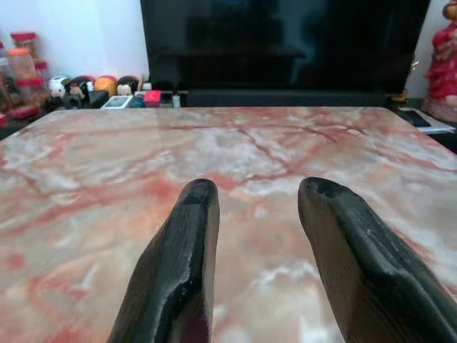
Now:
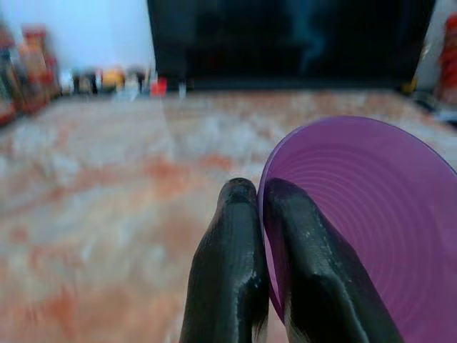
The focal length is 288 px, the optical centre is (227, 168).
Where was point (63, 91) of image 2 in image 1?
[54, 97]
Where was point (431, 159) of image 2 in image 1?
moved
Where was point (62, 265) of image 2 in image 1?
[63, 295]
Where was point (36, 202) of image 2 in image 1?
[32, 223]
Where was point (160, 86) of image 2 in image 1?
[154, 94]
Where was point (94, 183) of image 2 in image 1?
[92, 202]
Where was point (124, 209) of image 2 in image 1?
[125, 231]
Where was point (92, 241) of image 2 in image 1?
[93, 267]
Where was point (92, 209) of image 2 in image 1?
[91, 231]
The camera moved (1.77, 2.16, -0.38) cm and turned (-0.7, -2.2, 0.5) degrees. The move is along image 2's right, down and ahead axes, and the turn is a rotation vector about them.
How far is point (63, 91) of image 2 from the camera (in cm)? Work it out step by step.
Same point in image 1: (54, 97)
Lens distortion: small
Without the rotation = (54, 97) rotated by (0.7, 2.2, -0.5) degrees = (68, 96)
Disparity in x = 68 - 63 = 5 px, too small to triangulate
Depth by eye: about 128.9 cm
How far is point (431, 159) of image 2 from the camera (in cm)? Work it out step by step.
Same point in image 1: it moved, so can't triangulate
Depth by eye: about 11.4 cm
